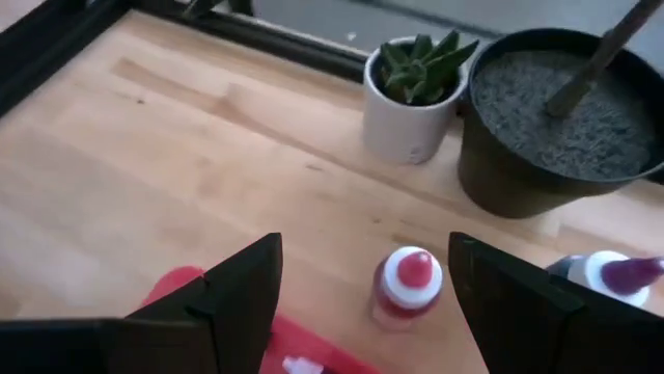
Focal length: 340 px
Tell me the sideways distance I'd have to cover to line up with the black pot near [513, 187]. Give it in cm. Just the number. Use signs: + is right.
10.1
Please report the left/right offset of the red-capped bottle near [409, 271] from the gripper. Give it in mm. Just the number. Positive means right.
21
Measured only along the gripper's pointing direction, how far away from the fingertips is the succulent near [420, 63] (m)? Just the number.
0.150
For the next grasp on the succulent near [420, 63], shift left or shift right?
right
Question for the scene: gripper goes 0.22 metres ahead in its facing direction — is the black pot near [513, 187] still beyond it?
no
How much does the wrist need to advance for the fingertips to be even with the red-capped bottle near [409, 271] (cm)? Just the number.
3.3
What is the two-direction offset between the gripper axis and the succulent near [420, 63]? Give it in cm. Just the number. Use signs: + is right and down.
[4.5, -5.5]
